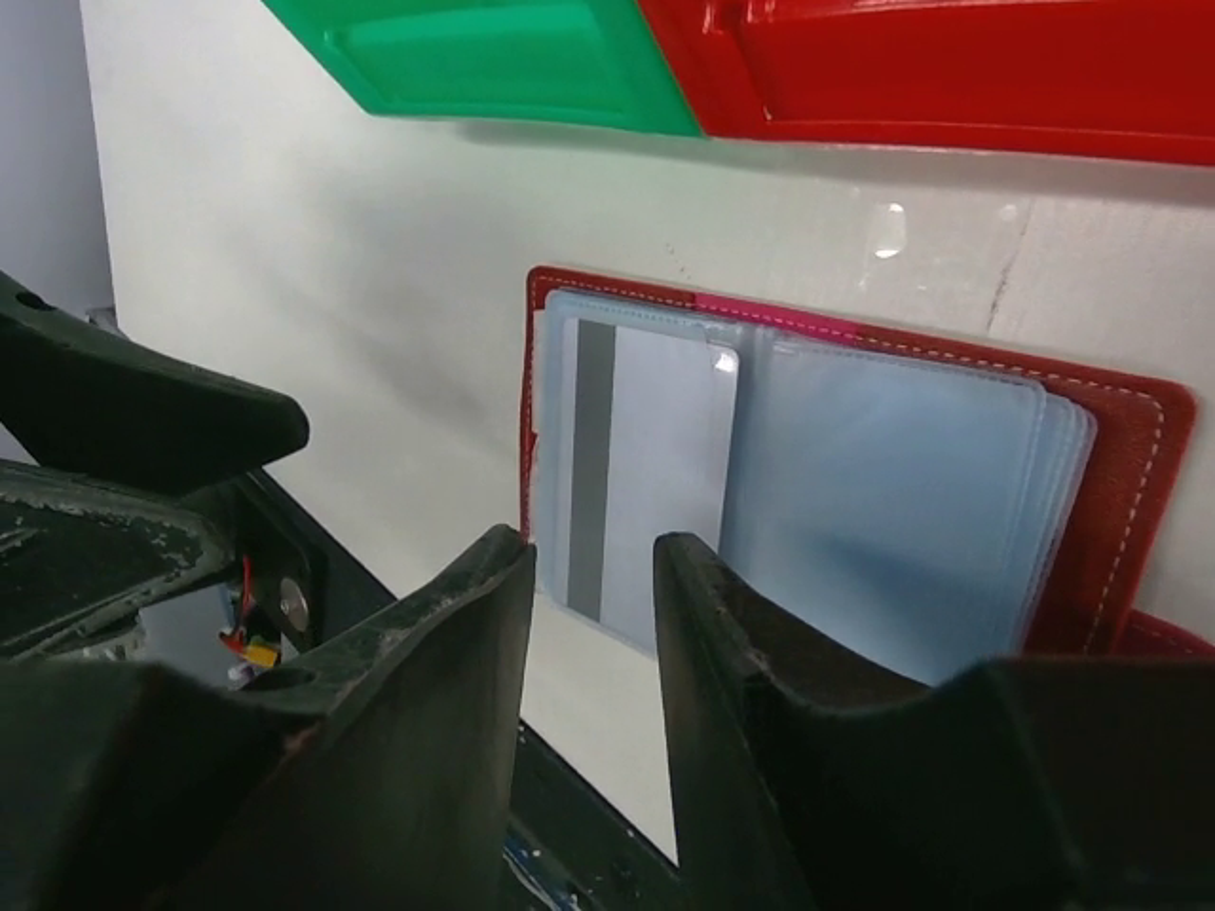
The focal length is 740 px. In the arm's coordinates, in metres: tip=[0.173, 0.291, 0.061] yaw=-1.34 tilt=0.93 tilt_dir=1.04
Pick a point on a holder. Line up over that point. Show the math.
Holder: at (1140, 446)
Going straight down, the gripper lands at: (720, 501)
Error right in the image ≈ 0.079 m
Error up in the image ≈ 0.028 m
Image right, in the arm's axes = (cos(yaw), sin(yaw)) = (cos(-1.34), sin(-1.34)) = (0.229, -0.973)
Image up, in the arm's axes = (-sin(yaw), cos(yaw)) = (0.973, 0.229)
Move = error right × image right + error up × image up = 0.079 × (0.229, -0.973) + 0.028 × (0.973, 0.229) = (0.045, -0.070) m
Goal = tip + move = (0.173, 0.291) + (0.045, -0.070) = (0.218, 0.221) m
Distance to move = √(0.045² + (-0.070)²) = 0.083 m
Already lined up (within 0.02 m)? 0.083 ≥ 0.02, so no
